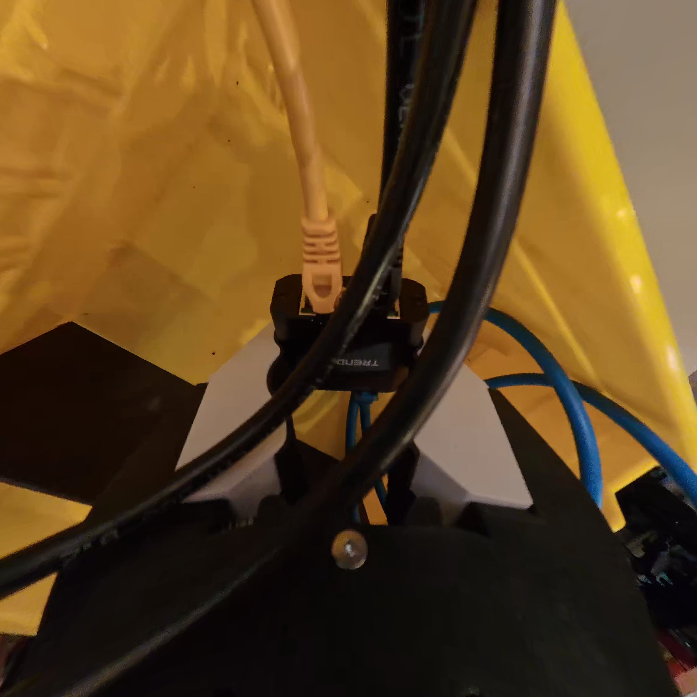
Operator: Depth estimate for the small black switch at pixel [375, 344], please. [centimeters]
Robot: Close to 10.6cm.
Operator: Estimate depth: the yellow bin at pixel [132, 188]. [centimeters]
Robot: The yellow bin at pixel [132, 188] sits about 10.1cm away.
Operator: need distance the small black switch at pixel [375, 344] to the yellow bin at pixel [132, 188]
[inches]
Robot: ~4.0in
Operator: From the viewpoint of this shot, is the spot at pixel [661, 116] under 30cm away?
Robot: Yes.
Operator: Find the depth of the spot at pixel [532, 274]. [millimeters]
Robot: It's roughly 87mm from the lens.
